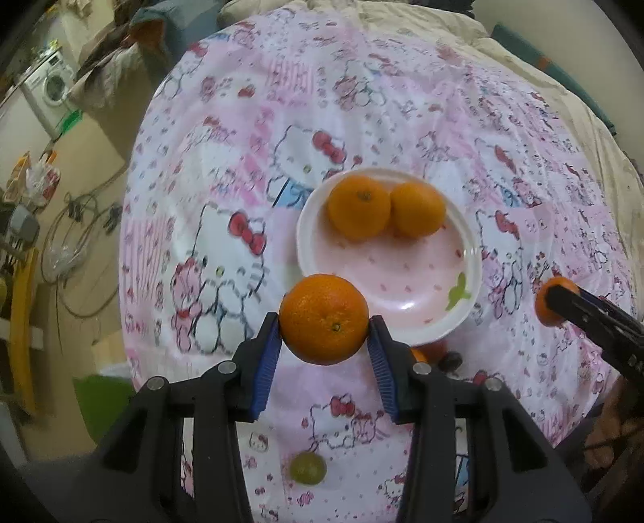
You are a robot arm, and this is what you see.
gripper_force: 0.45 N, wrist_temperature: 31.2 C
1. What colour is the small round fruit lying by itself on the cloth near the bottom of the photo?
It is green.
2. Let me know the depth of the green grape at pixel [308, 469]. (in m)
About 0.142 m.
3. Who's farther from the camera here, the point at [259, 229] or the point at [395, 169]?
The point at [395, 169].
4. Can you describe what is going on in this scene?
A black gripper holds an orange fruit over a round table with a pink and white Hello Kitty cloth, near a plate with two more orange fruits on it. A second gripper reaches in from the right with another orange fruit, and a small green fruit lies on the cloth. The floor to the left has loose cables, and a white front-loading washing machine stands in the background.
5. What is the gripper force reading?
The gripper force reading is 0.45 N.
